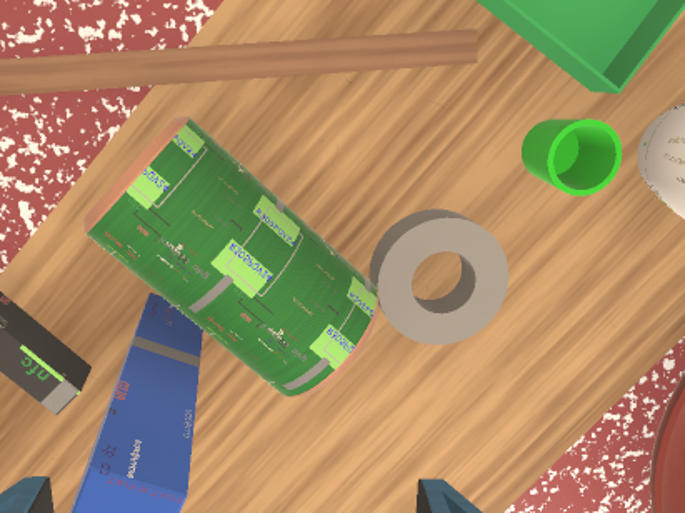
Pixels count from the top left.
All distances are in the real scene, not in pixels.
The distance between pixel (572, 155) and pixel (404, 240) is 0.096 m.
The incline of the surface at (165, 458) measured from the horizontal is 90°.
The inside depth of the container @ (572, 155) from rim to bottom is 0.028 m.
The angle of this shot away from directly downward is 20°.
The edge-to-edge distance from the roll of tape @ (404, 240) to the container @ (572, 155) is 0.035 m.
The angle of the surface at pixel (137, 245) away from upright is 61°.
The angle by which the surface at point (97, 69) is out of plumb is 90°.
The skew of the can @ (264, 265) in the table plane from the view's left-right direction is 45°.
